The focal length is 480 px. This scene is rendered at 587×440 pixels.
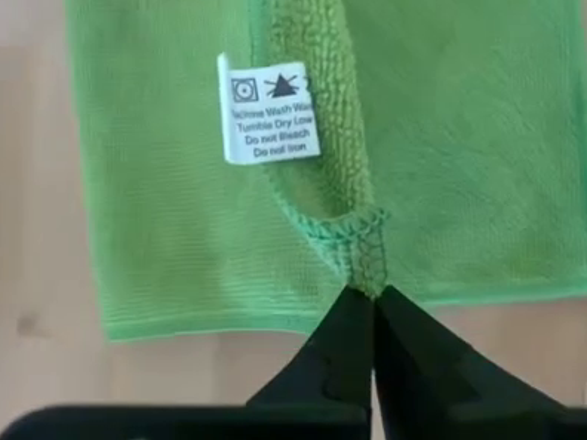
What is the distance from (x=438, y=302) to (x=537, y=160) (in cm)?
6.4

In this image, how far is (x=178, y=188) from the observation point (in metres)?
0.200

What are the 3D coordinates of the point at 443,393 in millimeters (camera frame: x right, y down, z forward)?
(20, 23, 61)

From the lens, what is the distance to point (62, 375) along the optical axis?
21.0 centimetres

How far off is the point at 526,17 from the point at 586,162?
5.9 cm

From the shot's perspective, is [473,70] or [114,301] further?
[114,301]

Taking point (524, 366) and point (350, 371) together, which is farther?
point (524, 366)

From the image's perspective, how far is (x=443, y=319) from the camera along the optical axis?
17.9 cm

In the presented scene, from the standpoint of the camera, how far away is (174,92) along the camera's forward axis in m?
0.203

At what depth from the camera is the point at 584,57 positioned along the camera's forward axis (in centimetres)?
17.3

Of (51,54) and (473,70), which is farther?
(51,54)

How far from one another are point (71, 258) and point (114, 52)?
0.090 m

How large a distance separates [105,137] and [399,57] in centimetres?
12.5

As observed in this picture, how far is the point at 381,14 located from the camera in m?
0.186

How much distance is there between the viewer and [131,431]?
0.034 meters

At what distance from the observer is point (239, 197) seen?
7.64 inches

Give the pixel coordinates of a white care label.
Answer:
(273, 114)

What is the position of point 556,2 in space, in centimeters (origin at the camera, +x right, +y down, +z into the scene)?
(9.8, -8.1, 17.6)
